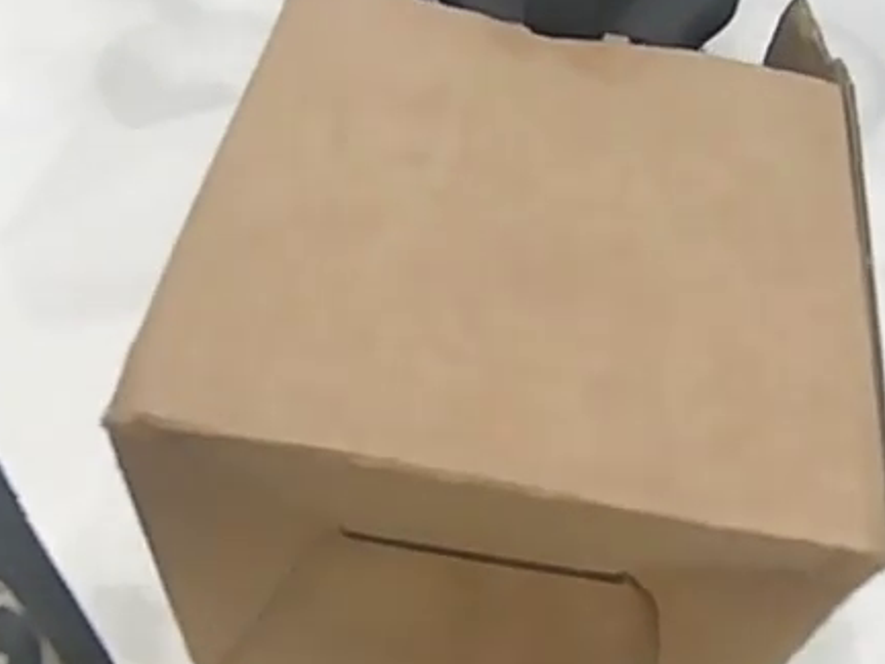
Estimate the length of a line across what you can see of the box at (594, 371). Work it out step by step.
True size ≈ 7.7 cm
Opposite edges: (138, 337), (881, 393)
Size in the image = √((881 - 138)² + (393 - 337)²) = 745 px
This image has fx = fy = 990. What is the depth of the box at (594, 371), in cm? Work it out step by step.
Depth = focal length · true size / size in the image = 990 · 7.7 / 745 = 10.2 cm
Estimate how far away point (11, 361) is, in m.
0.187
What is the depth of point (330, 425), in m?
0.095
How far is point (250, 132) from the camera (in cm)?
11.8
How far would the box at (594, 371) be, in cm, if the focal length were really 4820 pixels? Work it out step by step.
Depth = focal length · true size / size in the image = 4820 · 7.7 / 745 = 49.8 cm
